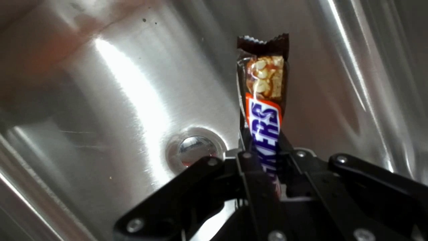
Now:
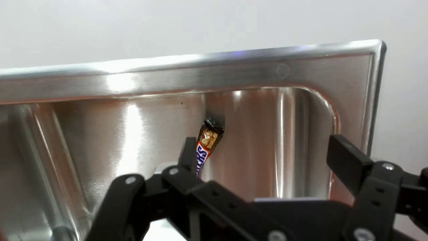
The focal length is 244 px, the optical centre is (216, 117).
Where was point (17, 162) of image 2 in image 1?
out of view
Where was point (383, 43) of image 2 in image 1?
out of view
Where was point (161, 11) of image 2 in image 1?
out of view
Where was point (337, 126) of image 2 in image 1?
out of view
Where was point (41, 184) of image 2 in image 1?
[13, 225]
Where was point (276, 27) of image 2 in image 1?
out of view
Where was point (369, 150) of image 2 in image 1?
out of view
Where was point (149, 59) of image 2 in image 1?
out of view
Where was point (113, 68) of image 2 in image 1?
out of view
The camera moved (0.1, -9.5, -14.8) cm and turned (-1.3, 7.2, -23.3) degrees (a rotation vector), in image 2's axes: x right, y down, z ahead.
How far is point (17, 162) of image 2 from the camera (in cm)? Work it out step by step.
In image 1: out of view, so can't triangulate
Estimated depth ~ 34.2 cm
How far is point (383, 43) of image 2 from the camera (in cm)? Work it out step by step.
In image 1: out of view, so can't triangulate
Estimated depth ~ 20.7 cm
